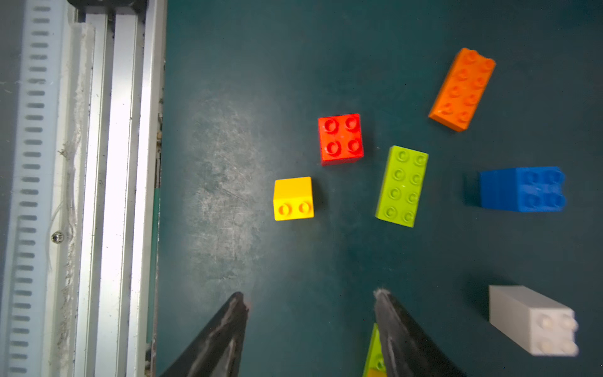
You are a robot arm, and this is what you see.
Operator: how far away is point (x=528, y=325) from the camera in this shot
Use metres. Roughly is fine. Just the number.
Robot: 0.16
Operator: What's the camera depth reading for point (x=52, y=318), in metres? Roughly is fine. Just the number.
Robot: 0.19
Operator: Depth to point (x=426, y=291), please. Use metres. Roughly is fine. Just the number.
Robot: 0.20
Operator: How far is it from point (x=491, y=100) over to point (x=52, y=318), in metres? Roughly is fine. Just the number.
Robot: 0.46
